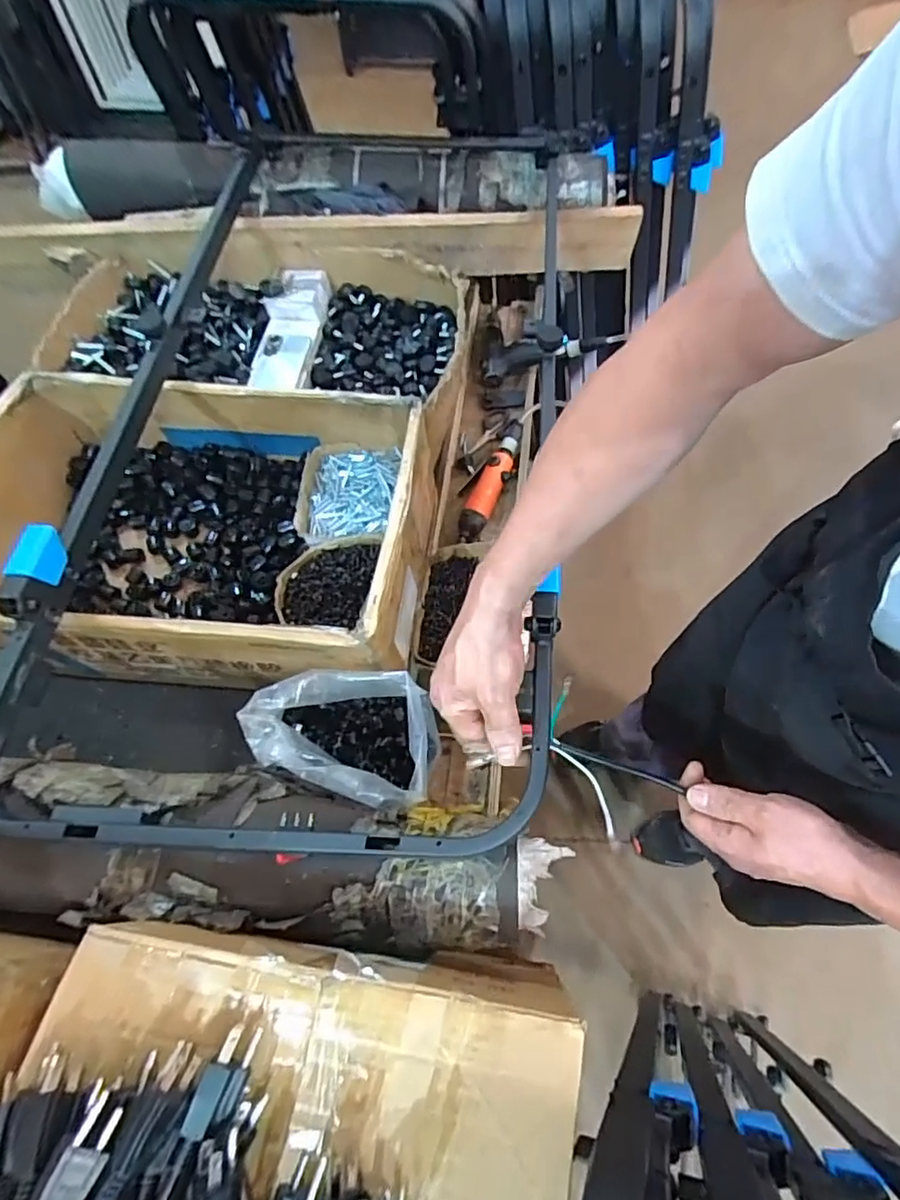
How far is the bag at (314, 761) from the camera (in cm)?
61.9
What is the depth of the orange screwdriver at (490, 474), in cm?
92.9
